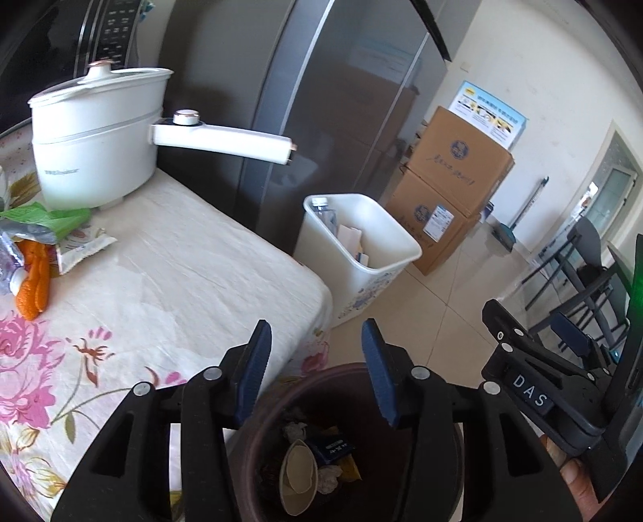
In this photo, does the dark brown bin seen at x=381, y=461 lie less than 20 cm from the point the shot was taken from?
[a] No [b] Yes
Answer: a
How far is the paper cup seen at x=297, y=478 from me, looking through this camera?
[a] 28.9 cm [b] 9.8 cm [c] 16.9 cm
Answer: a
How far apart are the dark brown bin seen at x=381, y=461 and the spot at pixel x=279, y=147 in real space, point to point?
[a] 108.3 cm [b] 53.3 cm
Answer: b
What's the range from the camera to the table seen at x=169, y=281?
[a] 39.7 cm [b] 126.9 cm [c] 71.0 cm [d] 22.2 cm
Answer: d
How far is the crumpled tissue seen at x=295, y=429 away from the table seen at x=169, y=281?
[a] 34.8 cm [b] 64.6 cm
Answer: a
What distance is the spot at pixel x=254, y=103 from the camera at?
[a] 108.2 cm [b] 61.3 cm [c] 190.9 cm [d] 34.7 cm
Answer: d
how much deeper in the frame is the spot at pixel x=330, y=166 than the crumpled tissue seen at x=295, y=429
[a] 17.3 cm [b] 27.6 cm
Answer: a
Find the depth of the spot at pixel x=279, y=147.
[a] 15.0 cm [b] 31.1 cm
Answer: b
